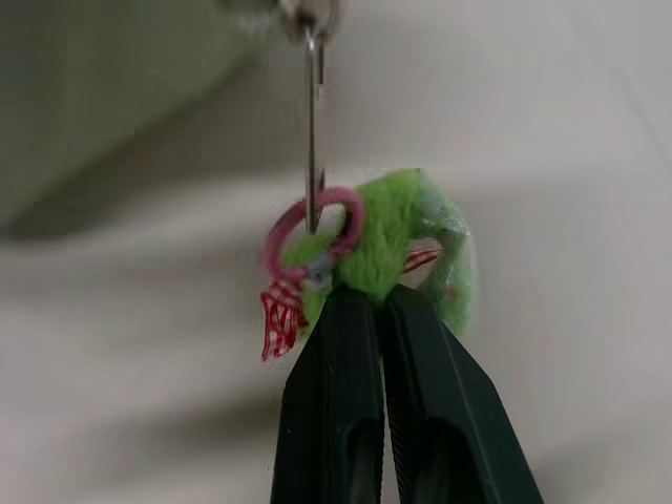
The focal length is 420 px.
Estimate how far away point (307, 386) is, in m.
0.07
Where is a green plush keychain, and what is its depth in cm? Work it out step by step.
Location: (406, 215)
Edges: (271, 272), (472, 247)
Apparent span = √((472 - 271)² + (272 - 247)²) = 203 px
Actual span ≈ 4.5 cm
Depth = focal length × actual span / apparent span = 420 × 4.5 / 203 = 9.3 cm
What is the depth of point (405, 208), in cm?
8.7
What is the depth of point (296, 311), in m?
0.10
